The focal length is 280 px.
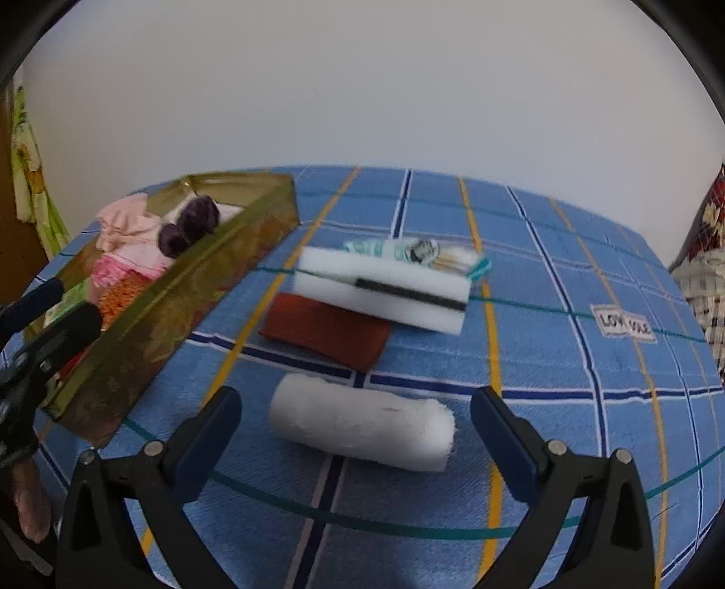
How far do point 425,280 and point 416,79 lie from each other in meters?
0.322

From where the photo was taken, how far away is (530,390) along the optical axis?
0.416 ft

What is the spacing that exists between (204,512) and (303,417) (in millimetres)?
68

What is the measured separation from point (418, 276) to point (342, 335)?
0.054m

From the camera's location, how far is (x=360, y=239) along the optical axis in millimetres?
225

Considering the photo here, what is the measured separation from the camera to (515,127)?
268 millimetres

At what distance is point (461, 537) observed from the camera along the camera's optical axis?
0.267 feet

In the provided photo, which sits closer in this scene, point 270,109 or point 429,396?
point 429,396

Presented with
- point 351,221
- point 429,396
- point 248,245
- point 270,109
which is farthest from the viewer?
point 270,109

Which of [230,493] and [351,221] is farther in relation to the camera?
[351,221]

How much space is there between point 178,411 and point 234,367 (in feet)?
0.141

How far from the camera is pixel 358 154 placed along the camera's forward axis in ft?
1.177

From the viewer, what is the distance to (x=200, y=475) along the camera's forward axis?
65 mm

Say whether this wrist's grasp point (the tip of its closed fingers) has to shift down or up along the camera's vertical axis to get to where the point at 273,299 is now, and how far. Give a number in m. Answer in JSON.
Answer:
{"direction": "up", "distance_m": 0.045}

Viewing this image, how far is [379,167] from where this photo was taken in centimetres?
35.2

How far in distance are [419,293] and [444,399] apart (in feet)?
0.178

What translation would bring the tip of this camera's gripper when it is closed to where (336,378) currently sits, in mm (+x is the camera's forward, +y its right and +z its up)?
(11, -9, 3)

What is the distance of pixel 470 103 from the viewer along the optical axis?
266 mm

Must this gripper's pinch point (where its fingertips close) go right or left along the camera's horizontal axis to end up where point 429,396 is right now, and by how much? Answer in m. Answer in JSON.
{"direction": "right", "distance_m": 0.037}

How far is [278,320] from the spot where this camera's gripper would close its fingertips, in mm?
65

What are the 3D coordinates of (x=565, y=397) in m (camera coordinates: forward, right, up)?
(0.121, 0.122, -0.049)

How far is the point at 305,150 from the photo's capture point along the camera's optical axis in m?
0.367

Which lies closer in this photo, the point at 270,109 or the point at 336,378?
the point at 336,378

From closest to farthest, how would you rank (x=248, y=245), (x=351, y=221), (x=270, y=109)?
(x=248, y=245) → (x=351, y=221) → (x=270, y=109)

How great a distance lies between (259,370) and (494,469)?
0.129 meters

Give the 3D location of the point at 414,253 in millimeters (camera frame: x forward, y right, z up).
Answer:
(156, 36, 34)

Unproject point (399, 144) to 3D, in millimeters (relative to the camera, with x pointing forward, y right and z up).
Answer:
(336, 65, 234)
